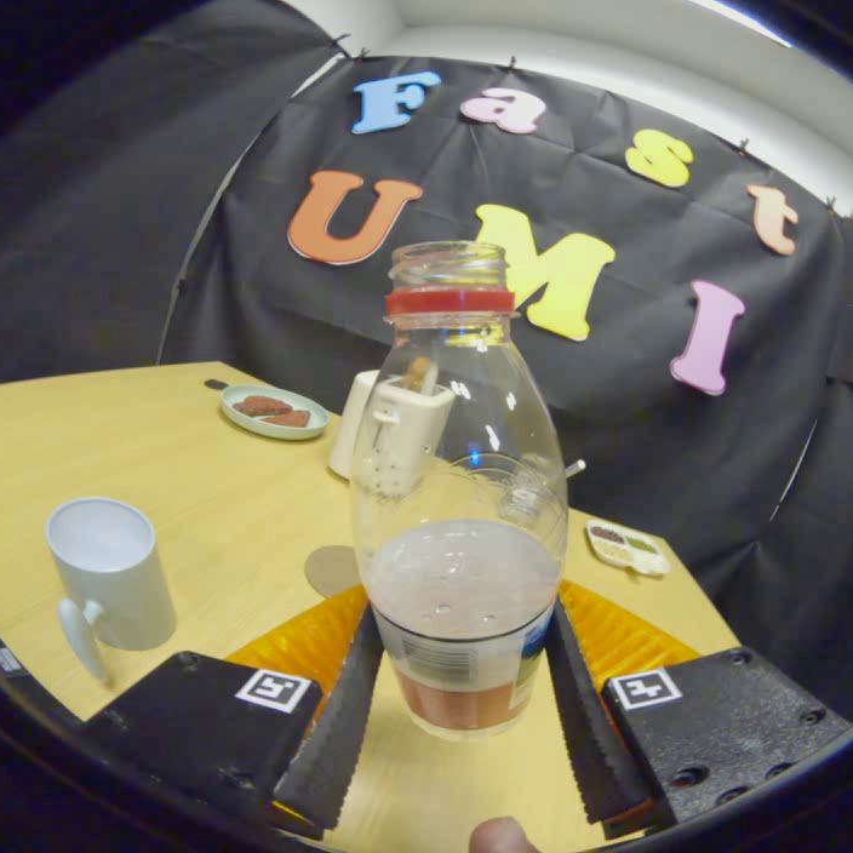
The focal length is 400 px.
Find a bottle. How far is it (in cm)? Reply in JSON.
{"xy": [457, 457], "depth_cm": 8.6}
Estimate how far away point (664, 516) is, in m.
0.85
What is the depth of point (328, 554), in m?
0.34
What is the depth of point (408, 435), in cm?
8.7
